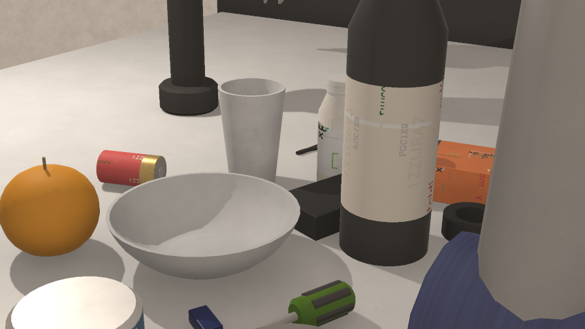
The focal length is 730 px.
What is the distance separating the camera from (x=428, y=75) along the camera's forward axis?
1.754 ft

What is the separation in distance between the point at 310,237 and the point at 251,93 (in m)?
0.18

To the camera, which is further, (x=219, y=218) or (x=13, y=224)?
(x=219, y=218)

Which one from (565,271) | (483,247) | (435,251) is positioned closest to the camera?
(565,271)

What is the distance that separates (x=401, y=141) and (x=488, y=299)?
0.25m

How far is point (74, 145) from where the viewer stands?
2.734ft

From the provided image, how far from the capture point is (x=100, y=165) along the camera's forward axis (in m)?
0.72

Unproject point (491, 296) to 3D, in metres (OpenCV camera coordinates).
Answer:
(0.085, 0.056, 0.309)

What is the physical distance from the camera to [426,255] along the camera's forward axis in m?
0.61

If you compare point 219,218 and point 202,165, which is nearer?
point 219,218

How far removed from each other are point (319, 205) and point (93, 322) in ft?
0.81

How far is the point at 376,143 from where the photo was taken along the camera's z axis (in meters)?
0.55

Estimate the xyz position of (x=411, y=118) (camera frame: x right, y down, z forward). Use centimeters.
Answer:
(8.9, -3.4, 54.3)

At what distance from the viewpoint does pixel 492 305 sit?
0.31 metres

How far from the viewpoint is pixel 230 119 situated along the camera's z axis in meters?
0.69

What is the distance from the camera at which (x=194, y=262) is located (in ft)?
1.70

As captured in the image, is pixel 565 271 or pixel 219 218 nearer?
pixel 565 271

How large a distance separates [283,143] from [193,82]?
0.547ft

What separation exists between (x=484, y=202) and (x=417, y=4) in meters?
0.24

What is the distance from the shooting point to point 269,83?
0.73 metres

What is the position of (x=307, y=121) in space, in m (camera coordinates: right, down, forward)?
(0.019, -0.054, 0.921)

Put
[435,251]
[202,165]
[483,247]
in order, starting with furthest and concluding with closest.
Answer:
[202,165]
[435,251]
[483,247]

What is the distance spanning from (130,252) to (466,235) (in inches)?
11.06
